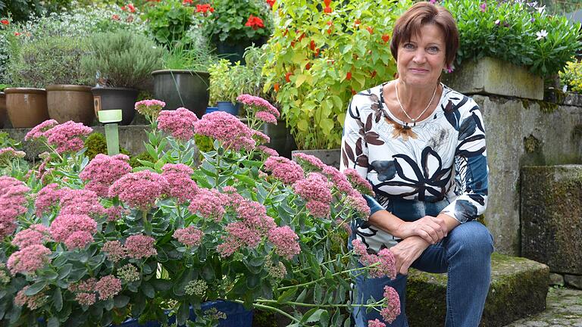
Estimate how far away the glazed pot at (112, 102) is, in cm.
419.9
